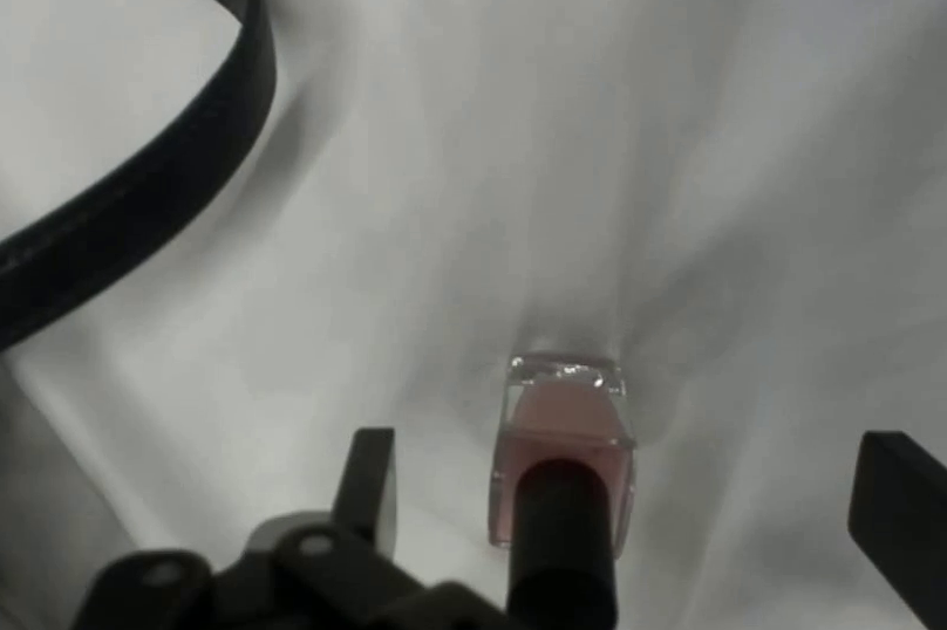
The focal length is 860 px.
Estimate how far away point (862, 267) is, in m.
0.187
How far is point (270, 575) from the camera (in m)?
0.113
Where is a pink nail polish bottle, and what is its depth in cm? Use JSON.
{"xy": [563, 420], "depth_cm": 16.9}
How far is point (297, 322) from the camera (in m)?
0.204
